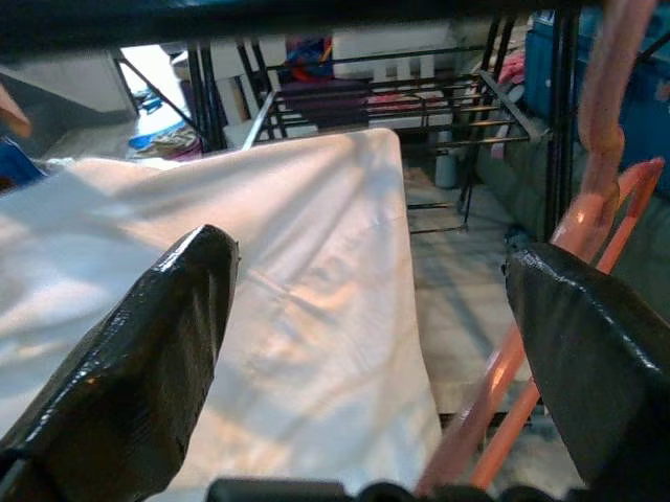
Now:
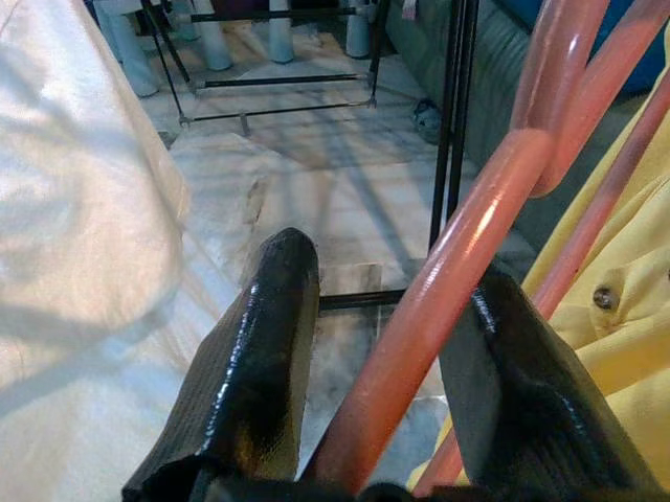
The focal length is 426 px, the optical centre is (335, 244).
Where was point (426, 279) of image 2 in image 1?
moved
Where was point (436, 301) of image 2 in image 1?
moved
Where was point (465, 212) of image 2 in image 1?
moved
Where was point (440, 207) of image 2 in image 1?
hidden
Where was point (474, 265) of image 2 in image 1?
moved
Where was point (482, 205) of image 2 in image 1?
moved
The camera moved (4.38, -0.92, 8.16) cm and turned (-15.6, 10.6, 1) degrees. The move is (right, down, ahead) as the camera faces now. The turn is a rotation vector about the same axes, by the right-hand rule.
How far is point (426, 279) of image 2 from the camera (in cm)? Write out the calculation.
Same point in image 1: it moved, so can't triangulate
Estimated depth ≈ 6.7 cm
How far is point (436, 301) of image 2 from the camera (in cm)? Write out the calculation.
Same point in image 1: it moved, so can't triangulate
Estimated depth ≈ 6.4 cm
